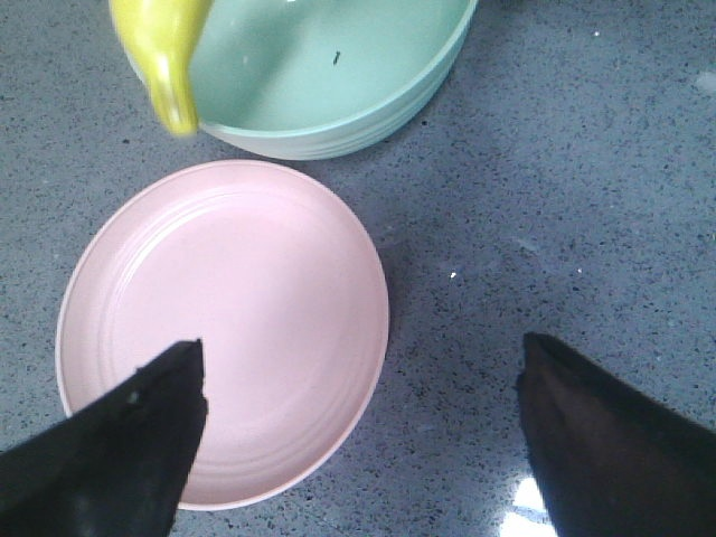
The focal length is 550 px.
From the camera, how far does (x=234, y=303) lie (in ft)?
1.09

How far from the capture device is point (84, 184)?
38.0 cm

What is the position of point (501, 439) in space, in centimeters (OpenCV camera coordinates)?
(7.5, 10.2, 29.2)

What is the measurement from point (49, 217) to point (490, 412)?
310mm

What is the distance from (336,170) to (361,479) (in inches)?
7.20

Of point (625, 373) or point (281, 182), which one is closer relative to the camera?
point (625, 373)

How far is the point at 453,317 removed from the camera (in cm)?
31.4

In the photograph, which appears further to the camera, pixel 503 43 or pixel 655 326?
pixel 503 43

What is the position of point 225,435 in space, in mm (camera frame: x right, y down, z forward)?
(-75, 107, 313)

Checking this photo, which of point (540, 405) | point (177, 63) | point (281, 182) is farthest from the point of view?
point (281, 182)

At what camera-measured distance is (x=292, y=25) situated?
37.7cm

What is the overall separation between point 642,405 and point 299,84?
323mm

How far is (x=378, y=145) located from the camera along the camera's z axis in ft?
1.16

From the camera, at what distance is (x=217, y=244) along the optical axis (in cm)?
34.6

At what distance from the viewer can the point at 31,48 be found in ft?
1.39

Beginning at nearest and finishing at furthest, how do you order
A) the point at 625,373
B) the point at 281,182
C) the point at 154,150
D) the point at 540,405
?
the point at 540,405
the point at 625,373
the point at 281,182
the point at 154,150

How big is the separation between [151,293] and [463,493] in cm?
21.4

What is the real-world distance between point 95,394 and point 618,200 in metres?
0.32

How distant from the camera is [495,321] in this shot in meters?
0.31

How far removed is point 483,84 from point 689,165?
128 millimetres

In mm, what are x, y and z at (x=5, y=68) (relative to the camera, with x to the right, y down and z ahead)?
(-268, -135, 422)

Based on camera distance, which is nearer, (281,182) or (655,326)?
(655,326)

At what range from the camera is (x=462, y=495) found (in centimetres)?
28.7
